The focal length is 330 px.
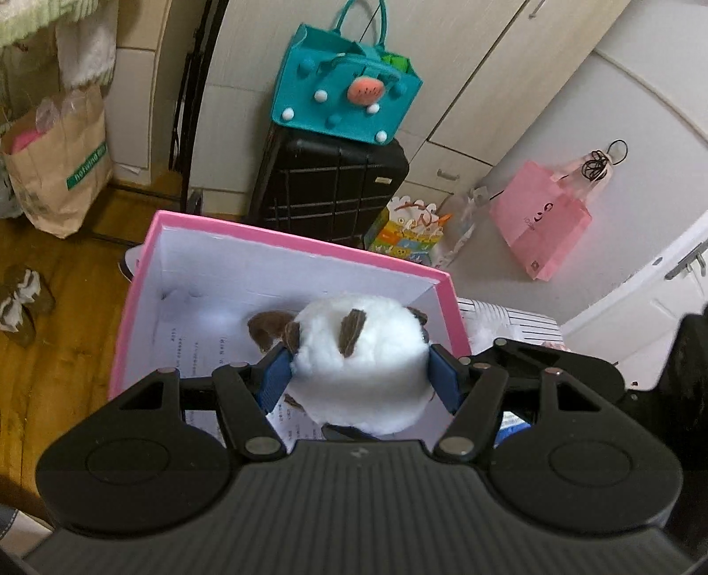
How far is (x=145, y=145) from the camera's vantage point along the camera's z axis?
864mm

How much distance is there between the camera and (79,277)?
29.02 inches

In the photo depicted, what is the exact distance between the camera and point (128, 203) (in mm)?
937

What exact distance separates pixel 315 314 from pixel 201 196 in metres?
0.996

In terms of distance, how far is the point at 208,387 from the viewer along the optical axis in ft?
0.286

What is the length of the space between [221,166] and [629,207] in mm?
1190

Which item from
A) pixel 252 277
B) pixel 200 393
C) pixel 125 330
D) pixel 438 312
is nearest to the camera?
pixel 200 393

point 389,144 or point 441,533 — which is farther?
point 389,144

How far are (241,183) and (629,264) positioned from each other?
116.7cm

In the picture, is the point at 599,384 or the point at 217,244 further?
the point at 217,244

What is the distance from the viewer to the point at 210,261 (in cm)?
19.3

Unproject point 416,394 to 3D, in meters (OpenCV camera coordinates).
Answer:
(0.026, 0.053, 0.135)

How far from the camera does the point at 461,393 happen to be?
103 millimetres

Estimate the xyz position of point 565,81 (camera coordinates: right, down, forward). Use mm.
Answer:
(714, -656, 818)

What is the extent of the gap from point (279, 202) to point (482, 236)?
77.8cm

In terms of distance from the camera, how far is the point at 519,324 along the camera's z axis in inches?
17.01

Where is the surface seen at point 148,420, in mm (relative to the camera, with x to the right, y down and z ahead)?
(-48, 34, 59)

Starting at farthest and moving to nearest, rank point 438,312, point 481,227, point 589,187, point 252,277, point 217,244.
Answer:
point 481,227 → point 589,187 → point 438,312 → point 252,277 → point 217,244

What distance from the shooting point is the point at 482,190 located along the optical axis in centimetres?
116.9

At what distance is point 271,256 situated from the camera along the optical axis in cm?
19.5

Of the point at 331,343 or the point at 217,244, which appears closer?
the point at 331,343

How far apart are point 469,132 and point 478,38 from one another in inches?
13.72

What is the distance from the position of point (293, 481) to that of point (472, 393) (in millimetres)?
57
